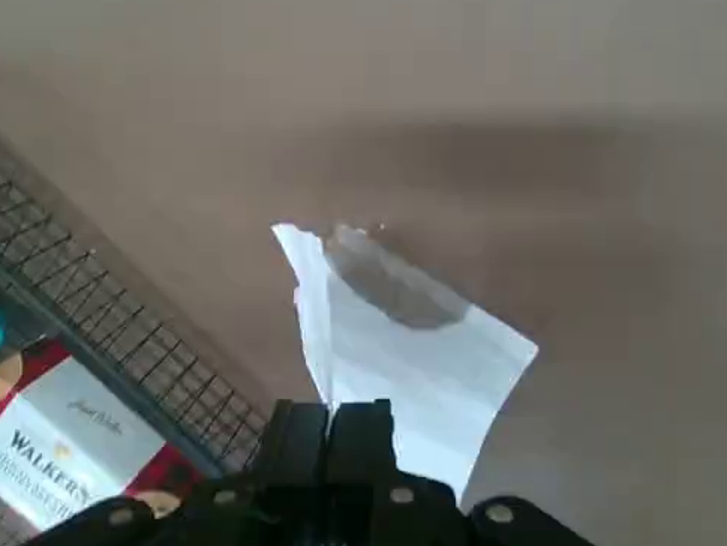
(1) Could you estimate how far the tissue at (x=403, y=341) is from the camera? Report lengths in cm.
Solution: It's about 30 centimetres away.
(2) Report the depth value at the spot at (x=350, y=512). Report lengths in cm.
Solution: 11 centimetres from the camera.
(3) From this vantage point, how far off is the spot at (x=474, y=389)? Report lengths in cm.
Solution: The spot at (x=474, y=389) sits about 29 centimetres away.
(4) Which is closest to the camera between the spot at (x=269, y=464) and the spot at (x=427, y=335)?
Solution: The spot at (x=269, y=464), by the look of it.
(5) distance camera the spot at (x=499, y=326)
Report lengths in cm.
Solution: It's roughly 27 centimetres from the lens.
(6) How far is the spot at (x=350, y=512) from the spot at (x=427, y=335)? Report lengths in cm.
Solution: I'd say 18 centimetres.
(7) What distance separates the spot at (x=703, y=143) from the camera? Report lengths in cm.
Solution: The camera is 22 centimetres from the spot at (x=703, y=143).
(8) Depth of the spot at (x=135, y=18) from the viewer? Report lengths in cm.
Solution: It's about 26 centimetres away.
